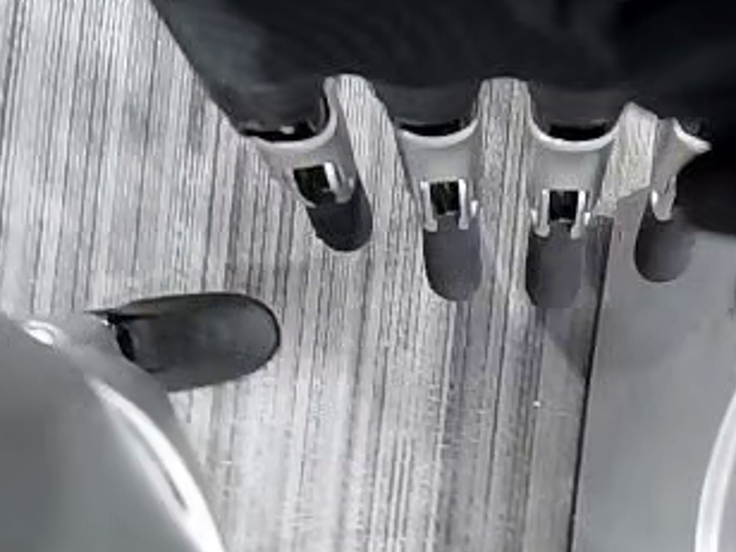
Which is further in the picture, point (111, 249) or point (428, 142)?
point (111, 249)

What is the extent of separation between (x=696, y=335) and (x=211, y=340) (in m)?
0.340

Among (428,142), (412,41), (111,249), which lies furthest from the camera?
(111,249)

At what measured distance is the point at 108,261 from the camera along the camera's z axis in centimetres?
57.7

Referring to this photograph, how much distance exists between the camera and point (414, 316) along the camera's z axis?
0.619 m

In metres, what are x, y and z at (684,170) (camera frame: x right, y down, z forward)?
(0.040, -0.014, 0.092)

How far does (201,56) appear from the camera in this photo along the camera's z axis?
0.132 metres

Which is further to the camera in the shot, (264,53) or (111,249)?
(111,249)

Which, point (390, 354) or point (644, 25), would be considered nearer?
point (644, 25)

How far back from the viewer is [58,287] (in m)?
0.570

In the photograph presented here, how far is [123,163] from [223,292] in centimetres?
10.9

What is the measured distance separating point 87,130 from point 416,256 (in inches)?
9.62

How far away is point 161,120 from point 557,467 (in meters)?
0.417

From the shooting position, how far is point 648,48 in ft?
0.243

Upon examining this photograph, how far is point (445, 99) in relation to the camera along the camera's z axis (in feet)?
0.471

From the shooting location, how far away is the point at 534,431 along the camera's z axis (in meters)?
0.632

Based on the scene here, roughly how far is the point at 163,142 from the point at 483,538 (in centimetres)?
39.9

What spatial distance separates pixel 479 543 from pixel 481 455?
7.8 cm

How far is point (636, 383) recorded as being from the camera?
21.40 inches

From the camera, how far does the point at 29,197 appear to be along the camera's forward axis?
57.3 cm

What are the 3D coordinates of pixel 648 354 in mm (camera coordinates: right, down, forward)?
(212, 58, 539)

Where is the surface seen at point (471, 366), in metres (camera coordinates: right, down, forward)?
(0.086, 0.077, 0.625)

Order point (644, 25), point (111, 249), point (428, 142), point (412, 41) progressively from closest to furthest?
point (644, 25)
point (412, 41)
point (428, 142)
point (111, 249)
